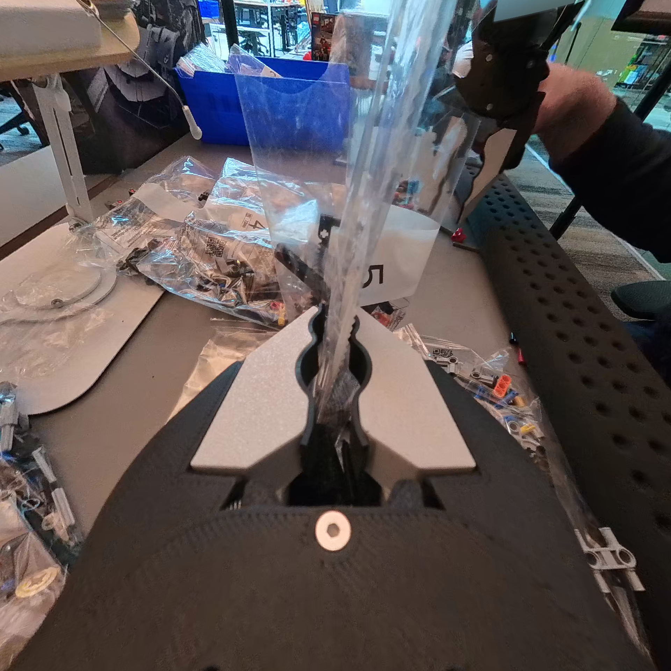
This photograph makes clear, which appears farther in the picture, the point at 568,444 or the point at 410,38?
the point at 568,444

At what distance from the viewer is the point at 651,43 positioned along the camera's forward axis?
127.95 inches

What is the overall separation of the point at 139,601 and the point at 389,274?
144 mm

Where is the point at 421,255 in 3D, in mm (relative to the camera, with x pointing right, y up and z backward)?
(49, 45, -158)

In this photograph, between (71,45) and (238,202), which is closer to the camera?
(71,45)

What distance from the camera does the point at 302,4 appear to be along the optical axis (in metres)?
4.191

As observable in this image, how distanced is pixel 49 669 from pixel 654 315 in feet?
2.230

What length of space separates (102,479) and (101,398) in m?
0.058

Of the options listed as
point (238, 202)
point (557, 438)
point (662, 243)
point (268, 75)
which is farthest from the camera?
point (268, 75)

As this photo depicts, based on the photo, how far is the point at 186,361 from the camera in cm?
22.0

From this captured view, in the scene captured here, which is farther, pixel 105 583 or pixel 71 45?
pixel 71 45

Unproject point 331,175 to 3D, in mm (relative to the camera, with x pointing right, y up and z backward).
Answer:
(-2, 82, -145)

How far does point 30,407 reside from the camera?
0.185 m

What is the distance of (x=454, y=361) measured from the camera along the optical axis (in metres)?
0.224

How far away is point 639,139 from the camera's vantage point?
31.1cm

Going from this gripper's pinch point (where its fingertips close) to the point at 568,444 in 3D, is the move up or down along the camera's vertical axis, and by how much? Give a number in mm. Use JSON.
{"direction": "down", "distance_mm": 87}

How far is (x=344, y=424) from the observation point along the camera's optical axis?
17.7 cm

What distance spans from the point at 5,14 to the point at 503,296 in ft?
1.264

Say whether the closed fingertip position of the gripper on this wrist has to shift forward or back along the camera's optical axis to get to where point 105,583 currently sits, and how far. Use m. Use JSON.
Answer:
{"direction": "back", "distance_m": 0.105}

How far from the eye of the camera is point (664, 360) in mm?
293

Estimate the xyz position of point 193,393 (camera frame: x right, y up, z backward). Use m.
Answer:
(-0.102, -0.041, -0.201)

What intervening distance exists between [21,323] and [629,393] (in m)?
0.465

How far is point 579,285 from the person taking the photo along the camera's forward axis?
0.283 meters

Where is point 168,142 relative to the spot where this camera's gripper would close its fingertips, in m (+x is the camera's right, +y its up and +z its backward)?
(-0.304, 0.334, -0.359)

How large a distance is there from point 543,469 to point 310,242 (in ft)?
0.638

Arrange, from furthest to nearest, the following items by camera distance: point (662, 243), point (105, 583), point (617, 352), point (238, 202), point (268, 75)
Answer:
point (268, 75)
point (662, 243)
point (238, 202)
point (617, 352)
point (105, 583)

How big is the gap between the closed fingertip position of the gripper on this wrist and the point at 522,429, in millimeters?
155
